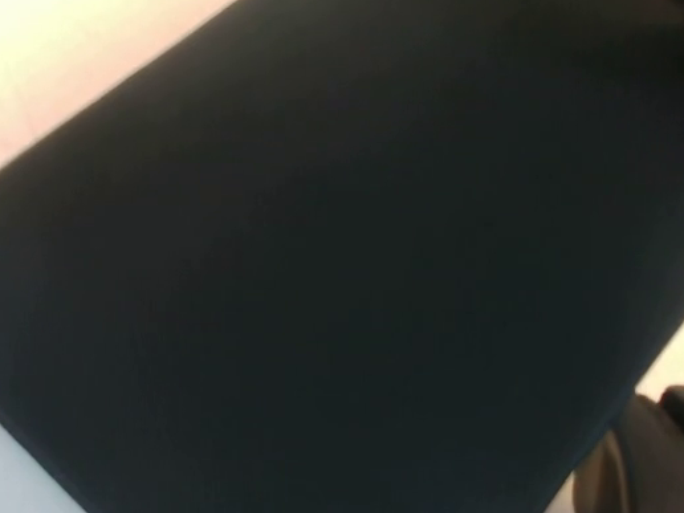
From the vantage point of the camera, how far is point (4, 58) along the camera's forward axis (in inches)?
5.97

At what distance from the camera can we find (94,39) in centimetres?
15.7

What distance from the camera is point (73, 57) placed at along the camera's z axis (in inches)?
6.07

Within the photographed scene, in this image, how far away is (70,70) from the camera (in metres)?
0.153

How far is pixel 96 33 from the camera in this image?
0.157 m

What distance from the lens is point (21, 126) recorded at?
5.78 inches

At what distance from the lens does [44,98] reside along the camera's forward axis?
0.150 m
